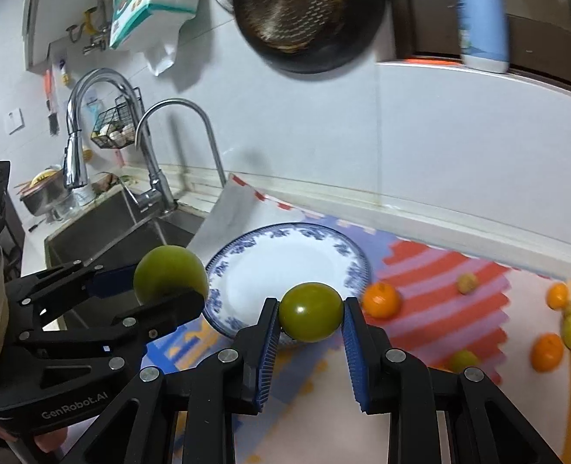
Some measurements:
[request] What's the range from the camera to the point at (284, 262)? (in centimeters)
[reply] 36.9 centimeters
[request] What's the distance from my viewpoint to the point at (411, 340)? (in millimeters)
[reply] 236 millimeters
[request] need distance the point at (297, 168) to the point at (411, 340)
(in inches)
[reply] 12.4 inches
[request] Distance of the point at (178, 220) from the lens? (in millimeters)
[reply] 577 millimeters
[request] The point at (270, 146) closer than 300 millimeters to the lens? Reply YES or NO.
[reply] NO
